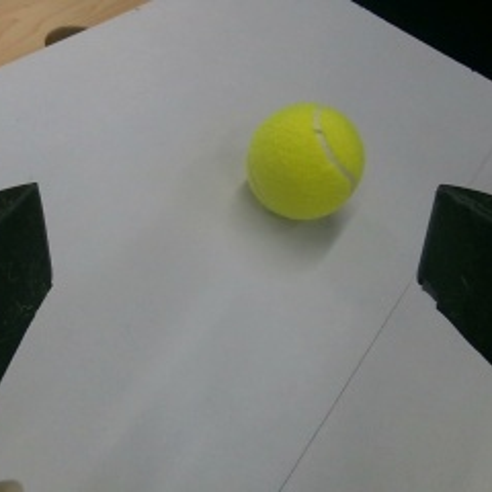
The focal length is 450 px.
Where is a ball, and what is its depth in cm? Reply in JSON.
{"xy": [306, 160], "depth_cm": 23.0}
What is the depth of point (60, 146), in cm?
27.6
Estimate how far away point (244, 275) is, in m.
0.25
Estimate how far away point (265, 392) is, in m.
0.21
